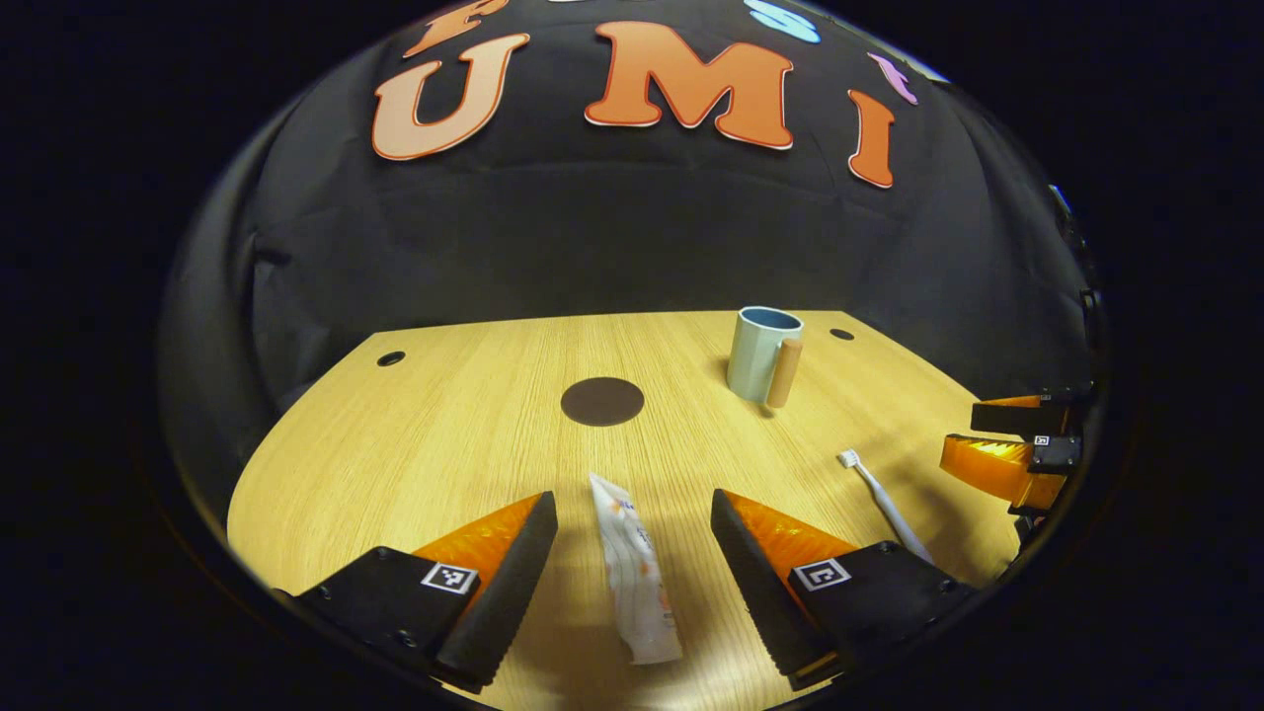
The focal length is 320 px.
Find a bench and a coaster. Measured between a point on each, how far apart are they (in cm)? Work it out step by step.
Bench: pixel (444, 435), depth ≈ 29.0 cm
Coaster: pixel (603, 400), depth ≈ 36.1 cm
Gap in the image plane ≈ 17.3 cm
Depth gap = 36.1 - 29.0 = 7.1 cm
Straight-line distance = sqrt(gap in the image plane^2 + depth gap^2) = sqrt(17.3^2 + 7.1^2) = 18.7 cm
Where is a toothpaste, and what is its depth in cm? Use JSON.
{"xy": [635, 580], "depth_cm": 16.3}
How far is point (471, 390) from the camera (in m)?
0.367
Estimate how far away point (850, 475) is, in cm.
24.3
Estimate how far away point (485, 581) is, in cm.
7.0
